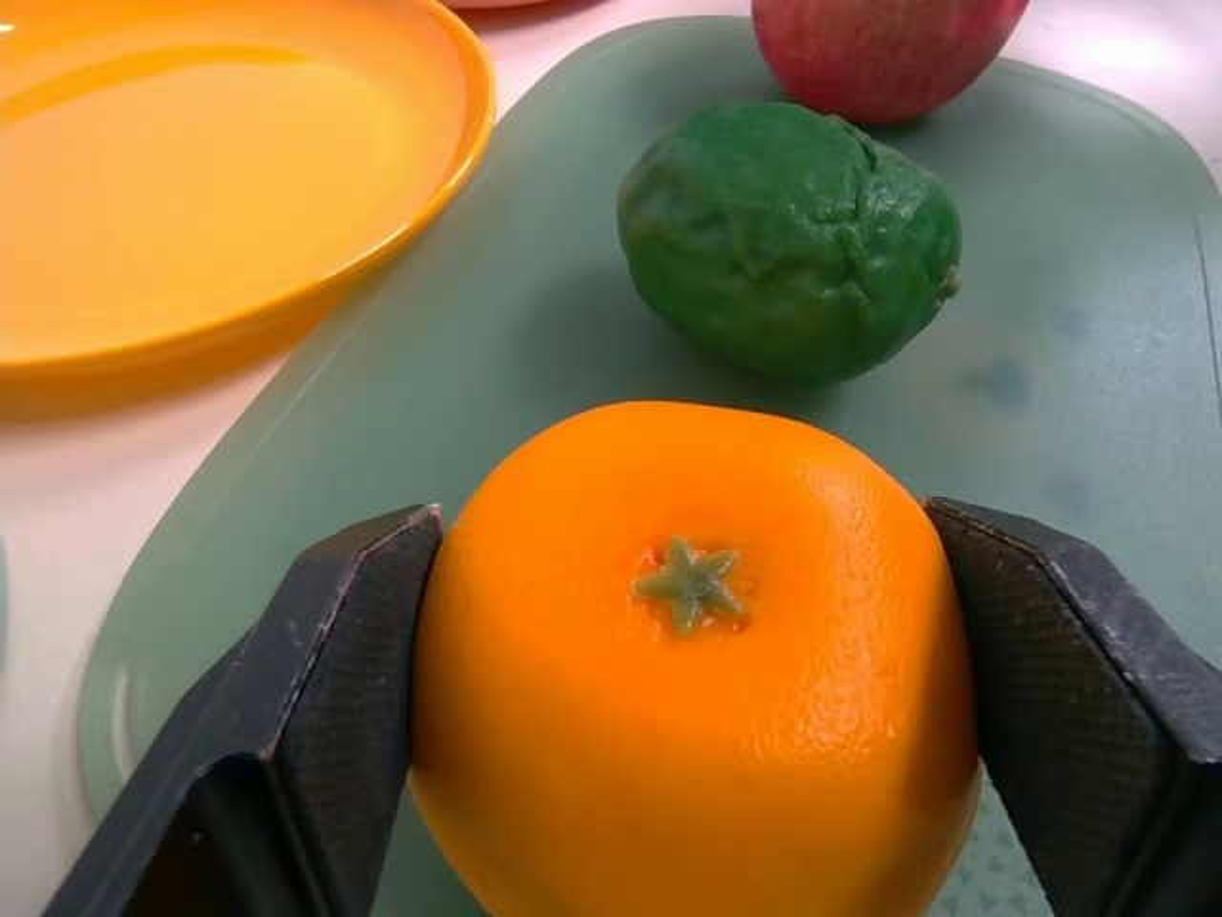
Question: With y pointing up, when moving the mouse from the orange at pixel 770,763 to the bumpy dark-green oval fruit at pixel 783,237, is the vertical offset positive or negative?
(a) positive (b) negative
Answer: (a) positive

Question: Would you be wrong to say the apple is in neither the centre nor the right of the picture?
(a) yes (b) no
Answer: (a) yes

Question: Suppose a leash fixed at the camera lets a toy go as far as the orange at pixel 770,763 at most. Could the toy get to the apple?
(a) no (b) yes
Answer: (a) no

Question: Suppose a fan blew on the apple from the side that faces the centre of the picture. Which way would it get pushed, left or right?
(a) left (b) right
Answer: (b) right

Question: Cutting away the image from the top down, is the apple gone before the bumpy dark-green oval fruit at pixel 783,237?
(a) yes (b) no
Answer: (a) yes

